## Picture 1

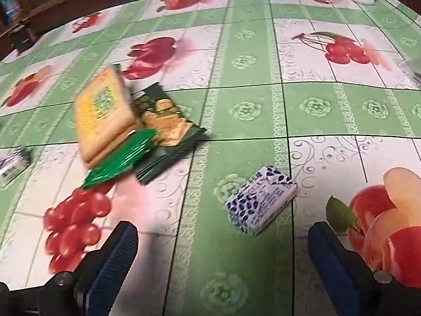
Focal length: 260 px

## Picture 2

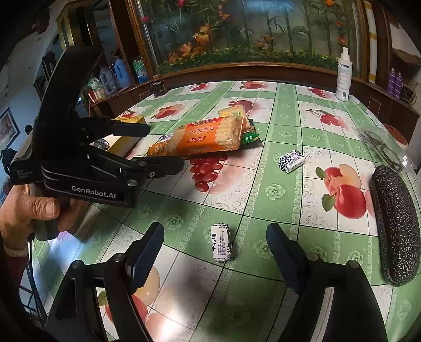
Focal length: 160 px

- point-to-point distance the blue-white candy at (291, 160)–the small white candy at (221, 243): 5.1in.
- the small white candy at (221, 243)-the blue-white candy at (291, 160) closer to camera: The small white candy.
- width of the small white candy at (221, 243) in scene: 0.7in.
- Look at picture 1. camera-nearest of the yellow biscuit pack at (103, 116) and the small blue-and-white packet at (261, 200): The small blue-and-white packet.
